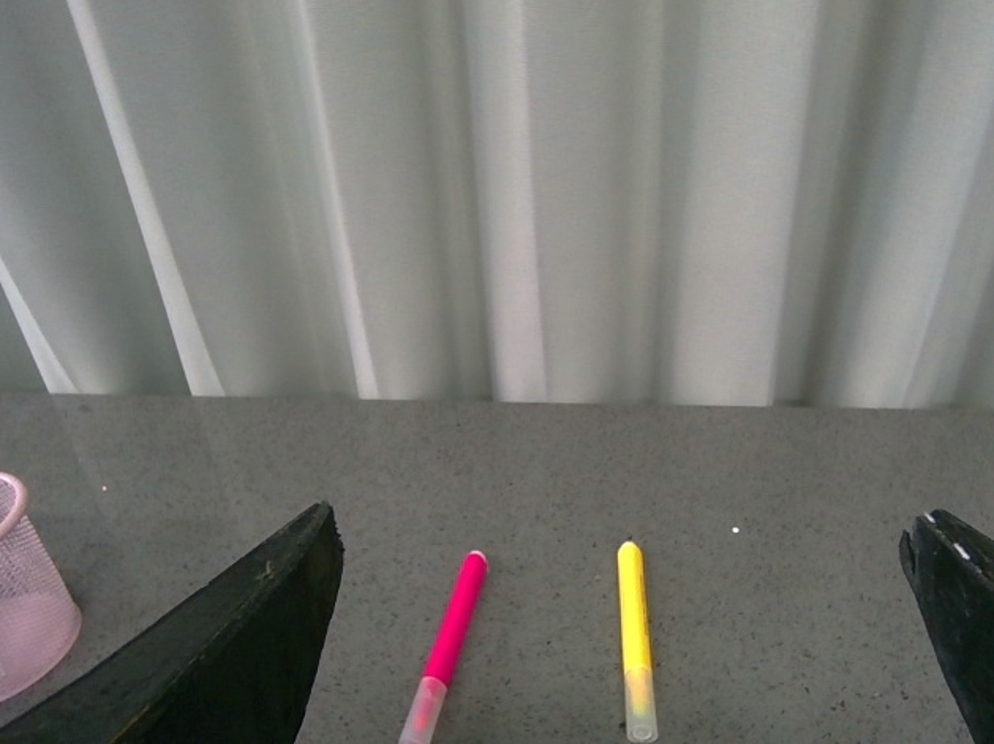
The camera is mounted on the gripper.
Operator: How far are you from the pink pen at (429, 697)? Measure from the fingertips. (in inches) Tell me briefly.
Robot: 12 in away.
